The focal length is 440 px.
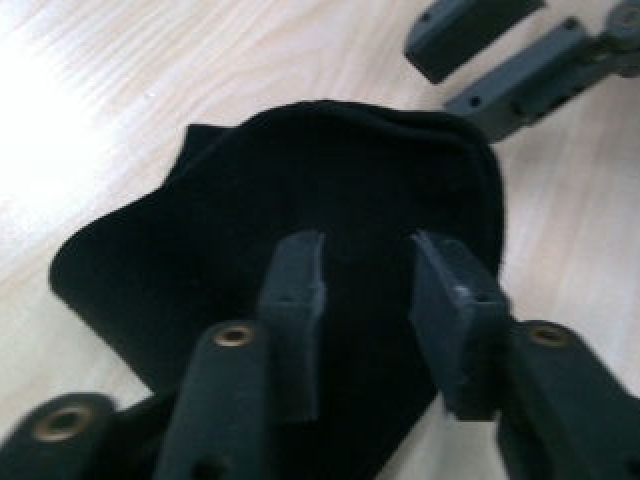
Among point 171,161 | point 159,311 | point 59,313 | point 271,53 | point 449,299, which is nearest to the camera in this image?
point 449,299

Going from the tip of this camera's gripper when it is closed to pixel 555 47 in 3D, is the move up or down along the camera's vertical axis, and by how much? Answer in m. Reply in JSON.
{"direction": "up", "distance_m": 0.057}

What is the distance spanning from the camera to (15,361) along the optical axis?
0.386 feet

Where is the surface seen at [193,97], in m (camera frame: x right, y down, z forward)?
(-0.047, -0.053, 0.162)

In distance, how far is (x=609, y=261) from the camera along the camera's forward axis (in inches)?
5.00

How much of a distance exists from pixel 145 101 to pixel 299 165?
8.3cm

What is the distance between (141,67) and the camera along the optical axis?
0.557 feet

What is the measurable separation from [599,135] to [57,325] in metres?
0.18

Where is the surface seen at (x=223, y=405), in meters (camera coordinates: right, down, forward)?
(-0.012, 0.021, 0.056)

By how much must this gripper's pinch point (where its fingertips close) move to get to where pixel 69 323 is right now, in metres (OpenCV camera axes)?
(-0.082, 0.016, 0.009)

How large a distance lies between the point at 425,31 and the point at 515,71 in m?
0.03

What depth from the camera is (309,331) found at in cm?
7.0

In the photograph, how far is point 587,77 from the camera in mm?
111

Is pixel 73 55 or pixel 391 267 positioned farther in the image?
pixel 73 55

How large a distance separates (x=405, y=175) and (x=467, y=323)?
0.171ft

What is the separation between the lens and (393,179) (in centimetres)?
11.1

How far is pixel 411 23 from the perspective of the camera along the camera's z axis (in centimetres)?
17.9

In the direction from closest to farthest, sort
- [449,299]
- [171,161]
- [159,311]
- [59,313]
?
[449,299] → [159,311] → [59,313] → [171,161]

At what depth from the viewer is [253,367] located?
62 mm

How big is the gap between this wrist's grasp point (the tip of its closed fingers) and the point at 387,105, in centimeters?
7.3

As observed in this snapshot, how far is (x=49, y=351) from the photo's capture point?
0.389ft

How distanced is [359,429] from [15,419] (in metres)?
0.09

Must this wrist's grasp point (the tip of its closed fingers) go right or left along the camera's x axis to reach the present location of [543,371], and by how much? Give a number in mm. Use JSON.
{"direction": "right", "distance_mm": 19}

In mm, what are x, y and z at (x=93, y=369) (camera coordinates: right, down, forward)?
(-60, 34, 116)

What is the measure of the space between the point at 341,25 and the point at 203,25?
0.06m

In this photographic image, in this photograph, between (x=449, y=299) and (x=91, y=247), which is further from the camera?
(x=91, y=247)

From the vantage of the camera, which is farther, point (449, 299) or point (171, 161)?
point (171, 161)
